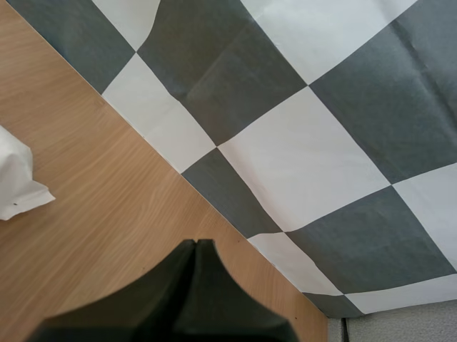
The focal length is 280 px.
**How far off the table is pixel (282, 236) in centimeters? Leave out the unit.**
7.3

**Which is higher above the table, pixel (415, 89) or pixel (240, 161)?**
pixel (415, 89)

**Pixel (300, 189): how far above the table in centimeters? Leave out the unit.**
14.9

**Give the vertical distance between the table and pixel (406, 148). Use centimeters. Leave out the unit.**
27.3

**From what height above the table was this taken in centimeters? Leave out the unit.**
29.6

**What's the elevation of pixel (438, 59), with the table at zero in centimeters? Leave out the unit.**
32.8

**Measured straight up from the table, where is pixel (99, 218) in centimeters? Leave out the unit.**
0.0

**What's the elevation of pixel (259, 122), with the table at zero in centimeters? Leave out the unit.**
16.6

